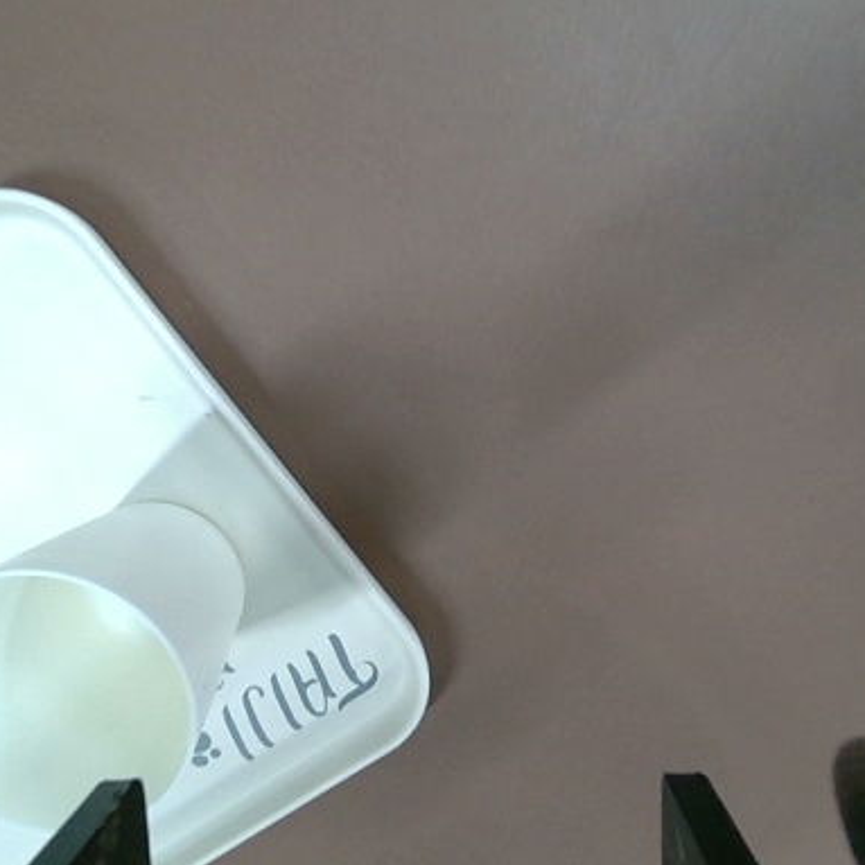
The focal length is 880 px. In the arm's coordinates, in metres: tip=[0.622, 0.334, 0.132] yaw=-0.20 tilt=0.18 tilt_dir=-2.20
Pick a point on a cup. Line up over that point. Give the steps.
Cup: at (21, 717)
Going straight down, the gripper lands at: (454, 541)
Gap right in the picture ≈ -0.118 m
Gap up in the picture ≈ -0.030 m
Picture right, in the arm's axes = (cos(yaw), sin(yaw)) = (cos(-0.20), sin(-0.20)) = (0.980, -0.199)
Picture up, in the arm's axes = (-sin(yaw), cos(yaw)) = (0.199, 0.980)
Move = gap right · picture right + gap up · picture up = -0.118 · (0.980, -0.199) + (-0.030) · (0.199, 0.980) = (-0.122, -0.006) m
New position = tip + move = (0.622, 0.334) + (-0.122, -0.006) = (0.500, 0.328) m
Distance to move = √((-0.122)² + (-0.006)²) = 0.122 m
Already lined up (within 0.02 m)? 0.122 ≥ 0.02, so no
